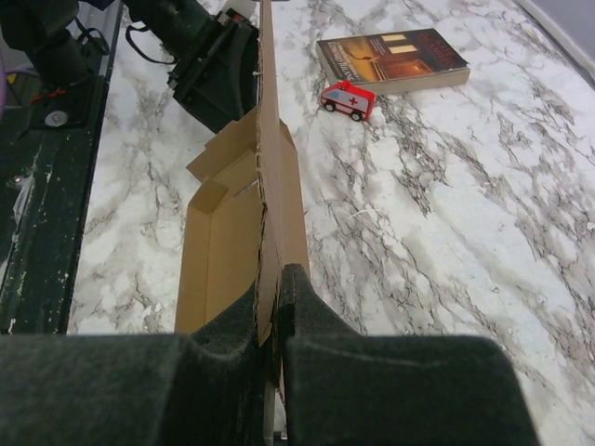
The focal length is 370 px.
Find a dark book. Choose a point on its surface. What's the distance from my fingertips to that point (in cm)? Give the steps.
Where the fingertips would meet: at (282, 269), depth ~ 14.9 cm
Dark book: at (407, 60), depth ~ 53.2 cm
Forward = object depth - fingertip depth = 53.2 - 14.9 = 38.3 cm
Right of the fingertips ~ 16.5 cm
Down from the fingertips ~ -25.8 cm
Total distance = sqrt(forward**2 + right**2 + down**2) = sqrt(38.3**2 + 16.5**2 + (-25.8)**2) = 49.0 cm
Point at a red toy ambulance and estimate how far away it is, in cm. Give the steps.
Pixel: (346, 98)
Opposite edges: (324, 90), (371, 107)
Size in the image = sqrt((371 - 324)**2 + (107 - 90)**2) = 50 px
Physical size ~ 6.6 cm
Distance = focal length * physical size / size in the image = 370 * 6.6 / 50 = 48.8 cm
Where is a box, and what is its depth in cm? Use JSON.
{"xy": [244, 220], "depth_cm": 35.9}
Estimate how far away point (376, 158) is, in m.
0.456
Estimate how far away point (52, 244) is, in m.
0.386
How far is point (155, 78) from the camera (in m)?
0.536
